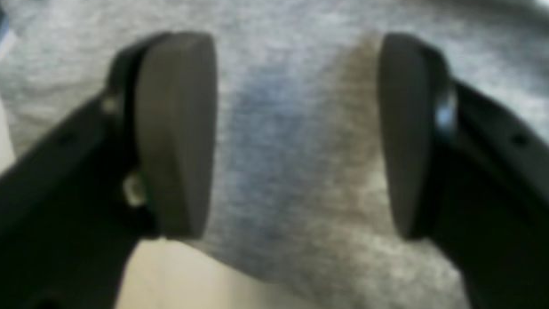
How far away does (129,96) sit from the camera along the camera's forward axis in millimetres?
87

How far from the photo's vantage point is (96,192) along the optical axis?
83 millimetres

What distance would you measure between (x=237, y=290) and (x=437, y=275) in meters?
0.066

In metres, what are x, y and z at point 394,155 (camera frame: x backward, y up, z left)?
(-0.100, 0.000, -0.025)

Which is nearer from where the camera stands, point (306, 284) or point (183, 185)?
point (183, 185)

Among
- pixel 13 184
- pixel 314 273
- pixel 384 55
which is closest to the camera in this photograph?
pixel 13 184

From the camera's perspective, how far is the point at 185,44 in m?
0.094

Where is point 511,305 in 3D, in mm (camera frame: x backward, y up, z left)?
(-72, -22, -34)

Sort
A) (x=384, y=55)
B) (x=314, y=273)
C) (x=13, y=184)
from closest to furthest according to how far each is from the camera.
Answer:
(x=13, y=184) < (x=384, y=55) < (x=314, y=273)

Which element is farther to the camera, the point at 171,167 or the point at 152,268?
the point at 152,268

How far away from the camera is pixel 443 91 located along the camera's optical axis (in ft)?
0.262

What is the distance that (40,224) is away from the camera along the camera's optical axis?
69 millimetres

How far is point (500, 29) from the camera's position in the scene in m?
0.102

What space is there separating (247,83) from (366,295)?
0.218ft

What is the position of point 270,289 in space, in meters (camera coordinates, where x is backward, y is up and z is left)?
(-0.157, -0.041, 0.001)

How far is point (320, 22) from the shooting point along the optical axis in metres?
0.127

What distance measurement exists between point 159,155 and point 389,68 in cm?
5.3

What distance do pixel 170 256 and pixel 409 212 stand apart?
0.106 metres

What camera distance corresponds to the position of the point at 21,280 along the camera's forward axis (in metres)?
0.066

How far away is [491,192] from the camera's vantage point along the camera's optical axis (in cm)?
7.3

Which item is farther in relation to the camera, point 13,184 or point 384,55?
point 384,55

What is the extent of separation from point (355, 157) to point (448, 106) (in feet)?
0.180

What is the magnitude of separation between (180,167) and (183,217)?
11 mm
